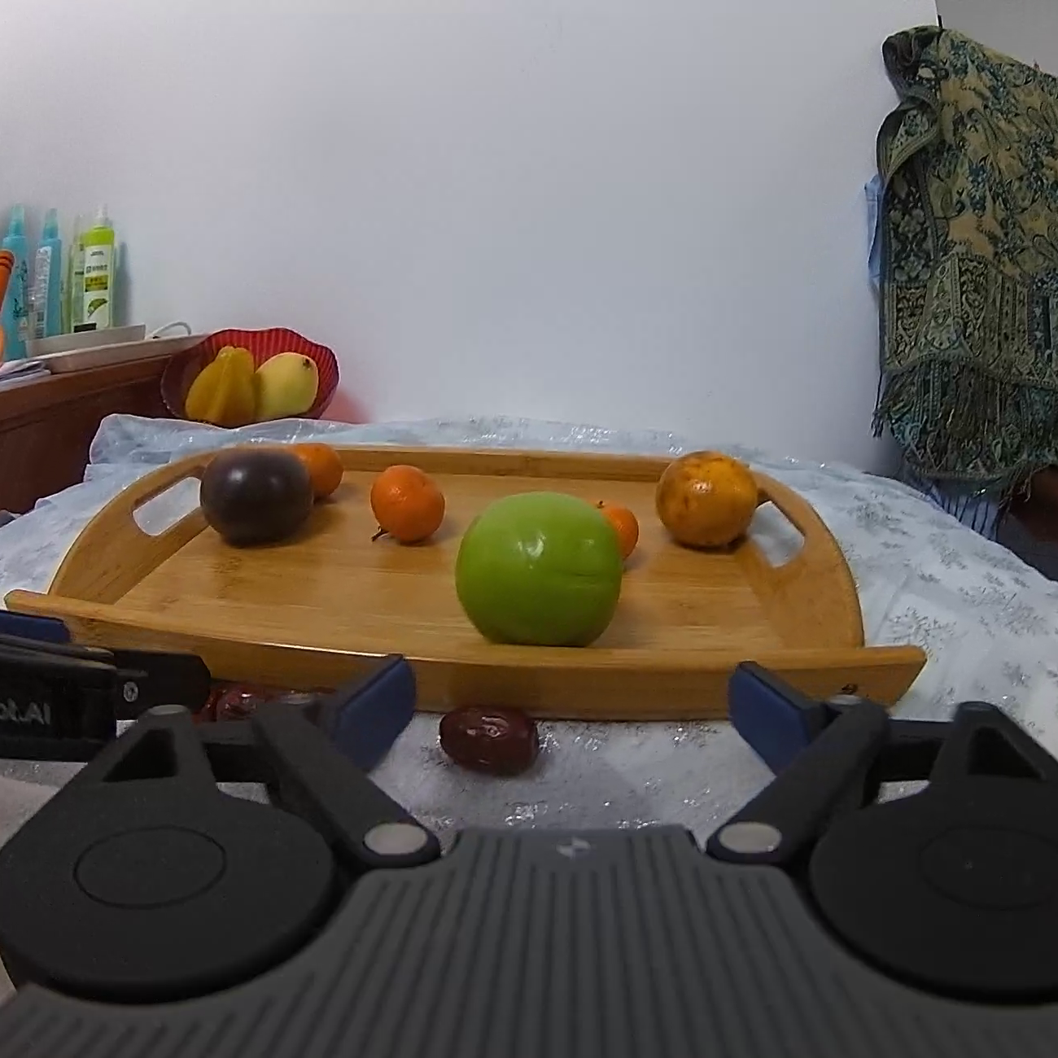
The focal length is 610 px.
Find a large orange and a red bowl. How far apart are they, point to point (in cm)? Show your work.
Large orange: pixel (706, 494), depth ≈ 29.0 cm
Red bowl: pixel (286, 339), depth ≈ 68.5 cm
Gap across the image ≈ 48.3 cm
Depth gap = 68.5 - 29.0 = 39.5 cm
Straight-line distance = √(gap across the image² + depth gap²) = √(48.3² + 39.5²) = 62.4 cm
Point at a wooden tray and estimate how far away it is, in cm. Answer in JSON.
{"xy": [286, 615], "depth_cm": 22.5}
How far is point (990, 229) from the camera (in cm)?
54.8
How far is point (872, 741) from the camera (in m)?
0.075
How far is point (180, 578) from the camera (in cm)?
24.2
